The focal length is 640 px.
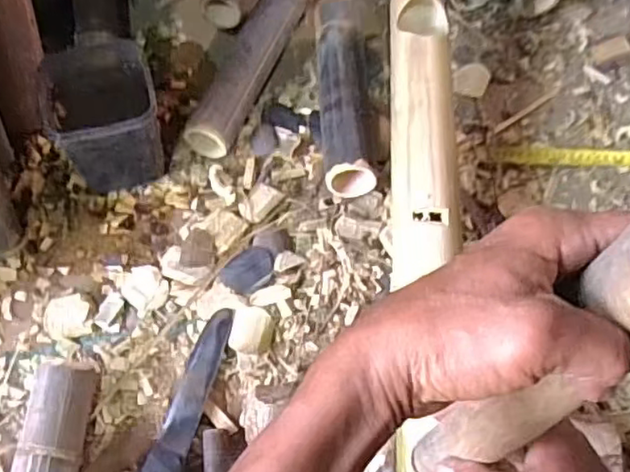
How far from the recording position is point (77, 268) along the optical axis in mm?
689

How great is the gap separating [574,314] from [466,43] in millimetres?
669

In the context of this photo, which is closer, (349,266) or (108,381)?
(108,381)

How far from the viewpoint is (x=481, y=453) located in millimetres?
405

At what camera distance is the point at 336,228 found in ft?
2.347

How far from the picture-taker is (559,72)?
84.0cm

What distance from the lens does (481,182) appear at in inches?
29.67

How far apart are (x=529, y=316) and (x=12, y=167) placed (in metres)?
0.666

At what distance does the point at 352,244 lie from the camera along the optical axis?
70.1 centimetres

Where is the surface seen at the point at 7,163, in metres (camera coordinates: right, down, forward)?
(-0.356, -0.082, 0.728)

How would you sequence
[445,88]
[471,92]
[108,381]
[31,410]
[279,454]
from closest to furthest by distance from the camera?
1. [279,454]
2. [31,410]
3. [108,381]
4. [445,88]
5. [471,92]

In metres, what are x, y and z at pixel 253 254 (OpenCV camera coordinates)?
(-0.068, 0.022, 0.694)

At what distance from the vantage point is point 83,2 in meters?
0.790

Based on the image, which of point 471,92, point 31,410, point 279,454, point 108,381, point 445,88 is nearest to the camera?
point 279,454

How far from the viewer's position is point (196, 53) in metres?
0.846

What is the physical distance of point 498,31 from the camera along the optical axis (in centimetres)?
87.1

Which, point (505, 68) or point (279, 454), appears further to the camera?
point (505, 68)

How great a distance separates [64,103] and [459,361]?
0.559 meters

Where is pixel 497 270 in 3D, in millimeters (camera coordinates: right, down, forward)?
(70, 14, 254)

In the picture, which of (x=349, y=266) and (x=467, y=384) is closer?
(x=467, y=384)

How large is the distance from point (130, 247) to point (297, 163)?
216 millimetres

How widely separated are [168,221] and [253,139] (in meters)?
0.142

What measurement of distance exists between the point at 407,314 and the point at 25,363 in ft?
1.673
